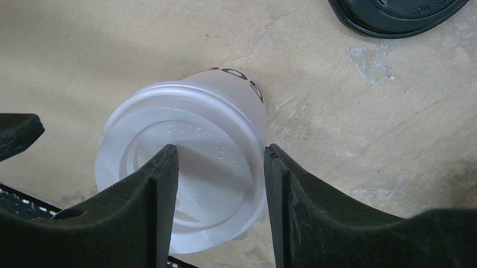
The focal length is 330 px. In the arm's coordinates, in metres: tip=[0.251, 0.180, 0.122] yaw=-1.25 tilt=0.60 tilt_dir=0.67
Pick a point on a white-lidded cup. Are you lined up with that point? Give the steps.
White-lidded cup: pixel (198, 114)
Spot straight below the gripper: (220, 150)
Error right in the image ≈ -0.009 m
Error up in the image ≈ 0.017 m
Image right, in the arm's axes = (cos(yaw), sin(yaw)) = (cos(-1.25), sin(-1.25)) = (0.315, -0.949)
Image up, in the arm's axes = (-sin(yaw), cos(yaw)) = (0.949, 0.315)
Move = error right * image right + error up * image up = -0.009 * (0.315, -0.949) + 0.017 * (0.949, 0.315) = (0.013, 0.014) m
Goal = tip + move = (0.251, 0.180) + (0.013, 0.014) = (0.264, 0.194) m
Length of the move = sqrt(0.013^2 + 0.014^2) = 0.019 m
Lined up (within 0.02 m)? 0.019 < 0.02, so yes
